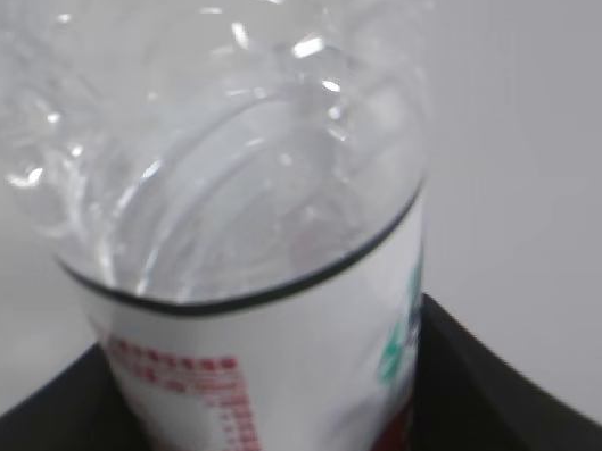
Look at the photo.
### Measure the straight-line distance from the surface at (513, 435) to the surface at (17, 201). Roughly is fine.
245mm.

### Report the point-to-point distance between the surface at (588, 133) and the surface at (549, 201). Roughly is fine.
44mm.

### How much distance separates the camera from the surface at (17, 201)? Roughly is fine.
255mm.

### Tell me if the surface at (549, 201) is nearer to the camera than 170mm. Return a boolean.
False

### So how far is the surface at (544, 265) from the surface at (575, 402)? Roughly is fine.
73mm.

### Is the surface at (588, 133) or the surface at (513, 435) the nearer one?
The surface at (513, 435).

